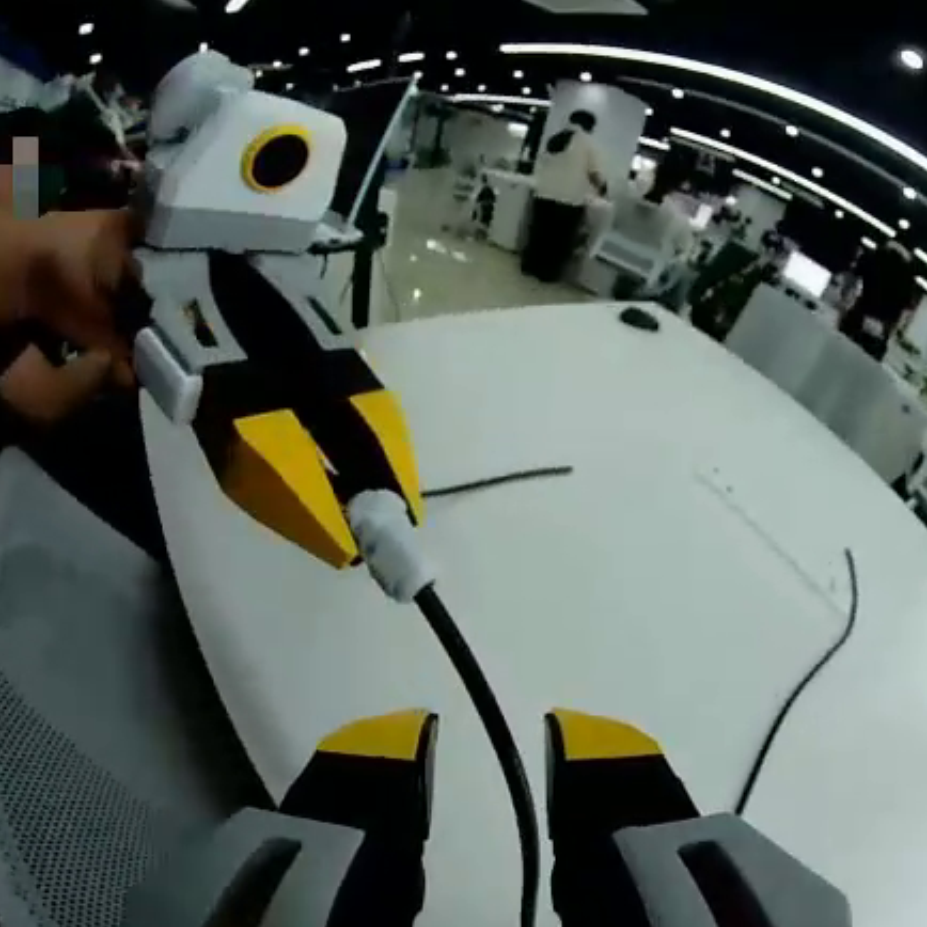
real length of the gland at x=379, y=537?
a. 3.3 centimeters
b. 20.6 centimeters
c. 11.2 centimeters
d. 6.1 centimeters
a. 3.3 centimeters
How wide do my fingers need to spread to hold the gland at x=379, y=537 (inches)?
0.6 inches.
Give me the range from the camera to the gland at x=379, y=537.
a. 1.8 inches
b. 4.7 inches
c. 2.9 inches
b. 4.7 inches
